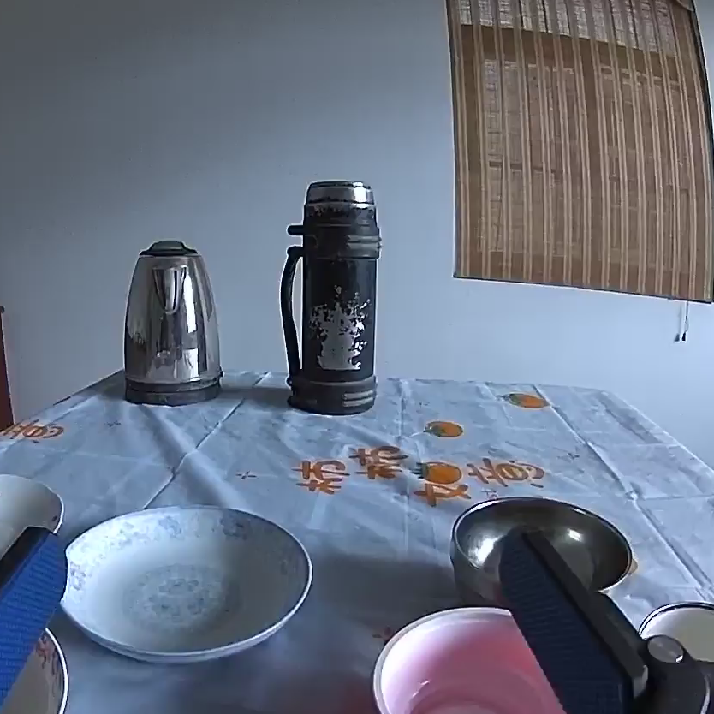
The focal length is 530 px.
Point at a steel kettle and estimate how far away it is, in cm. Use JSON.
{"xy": [169, 323], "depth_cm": 78.8}
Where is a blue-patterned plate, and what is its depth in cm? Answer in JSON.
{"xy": [178, 586], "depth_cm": 35.8}
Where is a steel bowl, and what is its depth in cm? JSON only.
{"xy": [586, 543], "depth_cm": 31.7}
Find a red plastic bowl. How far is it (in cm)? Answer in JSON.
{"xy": [468, 705], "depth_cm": 24.1}
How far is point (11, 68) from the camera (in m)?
2.101
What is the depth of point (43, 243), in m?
2.274
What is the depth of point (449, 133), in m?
1.767
